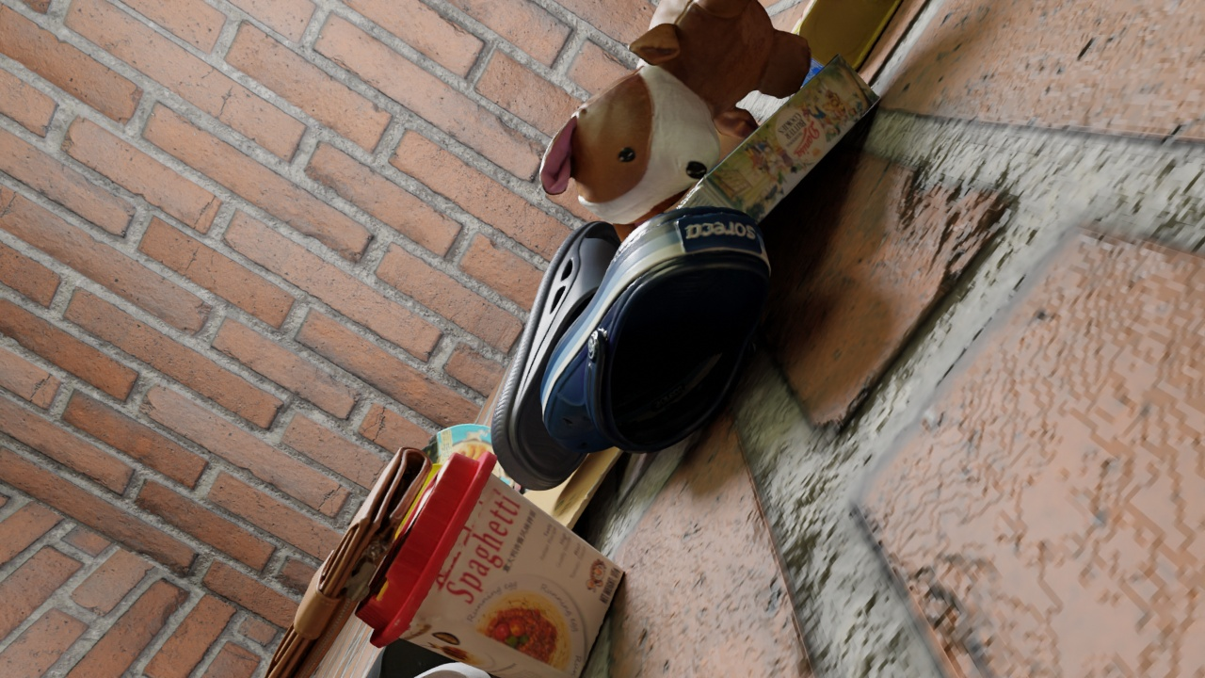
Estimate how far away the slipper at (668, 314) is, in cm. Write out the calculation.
Edges: (741, 211), (585, 452)
Real size parallel to the image plane ≈ 17.4 cm
Apparent size = sqrt((741 - 585)^2 + (452 - 211)^2) = 287 px
Focal length ≈ 860 px
Distance from the camera = focal length * real size / apparent size = 860 * 17.4 / 287 = 52.1 cm
